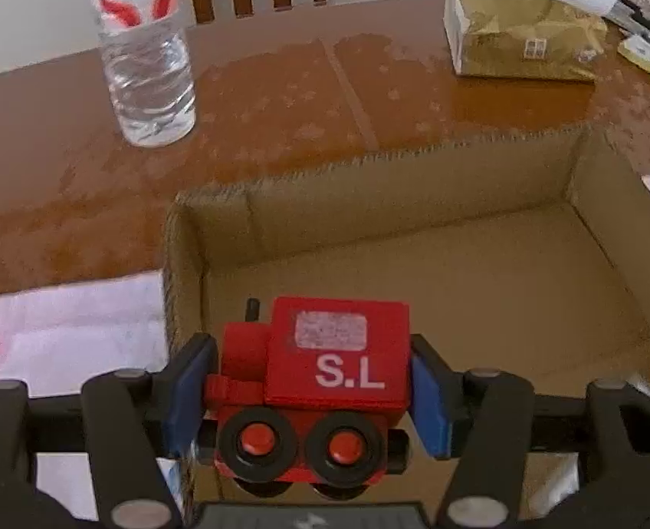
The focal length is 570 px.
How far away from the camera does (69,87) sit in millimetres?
466

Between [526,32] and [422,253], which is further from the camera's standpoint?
[526,32]

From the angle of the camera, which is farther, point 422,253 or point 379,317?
point 422,253

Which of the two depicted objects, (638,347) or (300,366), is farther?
(638,347)

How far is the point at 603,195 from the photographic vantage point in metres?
0.31

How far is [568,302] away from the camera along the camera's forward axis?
305 millimetres

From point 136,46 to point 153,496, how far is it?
342 millimetres

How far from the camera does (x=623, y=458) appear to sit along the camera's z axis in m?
0.07

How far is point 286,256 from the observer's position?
327 millimetres

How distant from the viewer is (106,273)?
0.34m

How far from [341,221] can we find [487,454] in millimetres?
247

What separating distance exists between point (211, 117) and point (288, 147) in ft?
0.24

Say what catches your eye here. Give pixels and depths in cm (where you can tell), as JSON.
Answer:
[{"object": "red toy train", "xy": [316, 387], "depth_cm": 12.5}, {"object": "water bottle", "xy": [139, 3]}, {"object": "desk", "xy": [284, 95], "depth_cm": 44.5}]

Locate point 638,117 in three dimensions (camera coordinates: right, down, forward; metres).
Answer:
(0.267, -0.118, 0.420)

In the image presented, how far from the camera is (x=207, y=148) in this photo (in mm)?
410

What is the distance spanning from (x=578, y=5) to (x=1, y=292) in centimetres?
47.6

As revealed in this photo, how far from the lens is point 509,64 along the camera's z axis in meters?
0.44

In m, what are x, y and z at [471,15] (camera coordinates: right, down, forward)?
(0.119, -0.198, 0.419)
